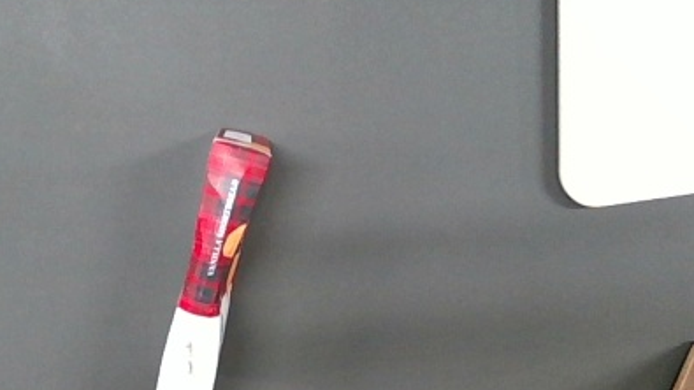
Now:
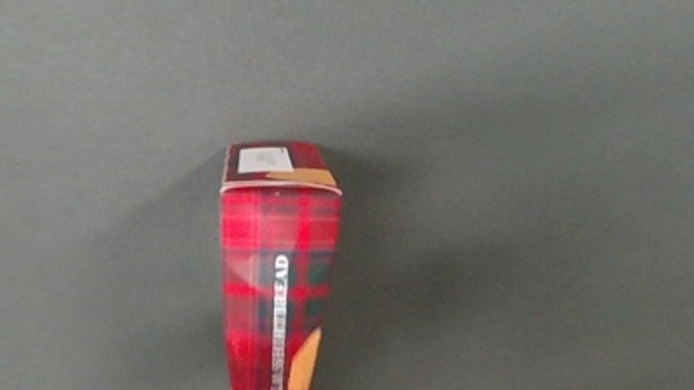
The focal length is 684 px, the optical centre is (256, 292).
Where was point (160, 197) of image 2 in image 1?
[173, 148]
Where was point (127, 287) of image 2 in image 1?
[140, 197]
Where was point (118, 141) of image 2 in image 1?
[157, 110]
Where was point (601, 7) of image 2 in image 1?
[440, 104]
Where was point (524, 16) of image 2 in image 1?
[398, 98]
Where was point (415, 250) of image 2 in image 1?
[313, 216]
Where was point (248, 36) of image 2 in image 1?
[244, 70]
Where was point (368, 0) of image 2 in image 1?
[314, 68]
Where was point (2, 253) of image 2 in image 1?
[72, 158]
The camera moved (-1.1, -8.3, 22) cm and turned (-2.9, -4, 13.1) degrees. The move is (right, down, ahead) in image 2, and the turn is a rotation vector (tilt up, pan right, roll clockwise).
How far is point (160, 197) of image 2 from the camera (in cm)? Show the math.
In image 1: (173, 148)
Lens distortion: small
With the camera's turn undone = (173, 148) rotated by (2.9, 4, -13.1) degrees = (186, 130)
Parallax in y = 130 - 197 = -67 px
Pixels from centre = 130 - 292 = -162 px
Depth = (focal length * move down - pixels from centre * move ahead) / parallax = (684 * (-8.3) - (-162) * 22) / (-67) = (-5677.2 - (-3564)) / (-67) = -2113.2 / (-67) = 31.5 cm
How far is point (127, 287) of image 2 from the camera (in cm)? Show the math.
In image 1: (140, 197)
Lens distortion: small
With the camera's turn undone = (140, 197) rotated by (2.9, 4, -13.1) degrees = (165, 186)
Parallax in y = 186 - 287 = -101 px
Pixels from centre = 186 - 292 = -106 px
Depth = (focal length * move down - pixels from centre * move ahead) / parallax = (684 * (-8.3) - (-106) * 22) / (-101) = (-5677.2 - (-2332)) / (-101) = -3345.2 / (-101) = 33.1 cm
